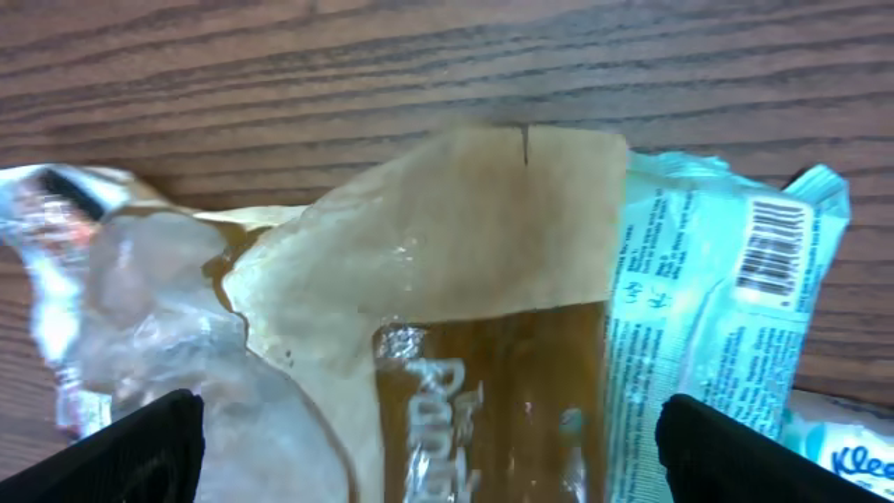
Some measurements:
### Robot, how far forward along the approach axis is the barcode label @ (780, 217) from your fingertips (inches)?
approx. 1.6 in

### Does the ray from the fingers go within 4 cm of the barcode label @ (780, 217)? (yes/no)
no

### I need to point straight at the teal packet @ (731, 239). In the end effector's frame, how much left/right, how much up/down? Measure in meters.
right by 0.076 m / up by 0.024 m

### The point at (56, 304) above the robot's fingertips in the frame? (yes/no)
yes

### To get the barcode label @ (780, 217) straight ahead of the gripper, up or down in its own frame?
up

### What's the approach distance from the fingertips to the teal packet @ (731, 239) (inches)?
approx. 1.5 in

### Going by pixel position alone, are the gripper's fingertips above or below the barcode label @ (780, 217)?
below

